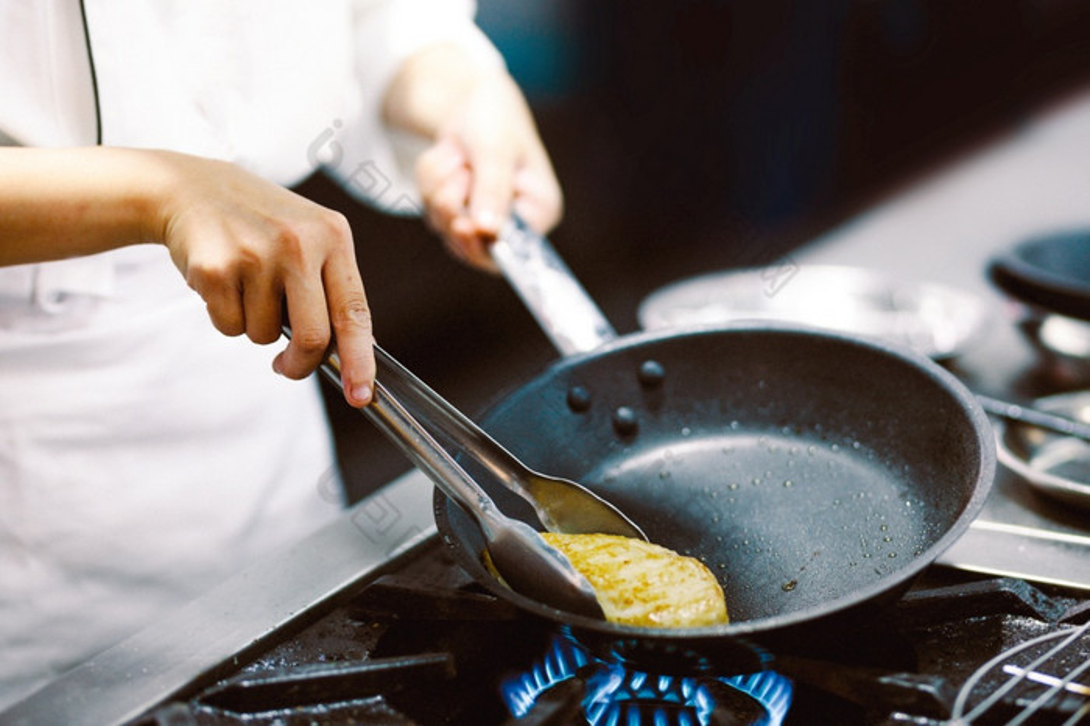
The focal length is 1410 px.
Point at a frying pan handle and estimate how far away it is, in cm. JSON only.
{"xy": [550, 290], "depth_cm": 78.1}
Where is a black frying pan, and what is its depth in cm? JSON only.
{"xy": [748, 472], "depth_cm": 74.4}
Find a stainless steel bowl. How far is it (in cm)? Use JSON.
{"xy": [826, 306], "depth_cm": 103.5}
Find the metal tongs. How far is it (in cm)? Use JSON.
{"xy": [452, 480], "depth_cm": 62.3}
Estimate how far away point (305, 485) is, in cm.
92.0
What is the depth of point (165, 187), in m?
0.632
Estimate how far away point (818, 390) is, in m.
0.764
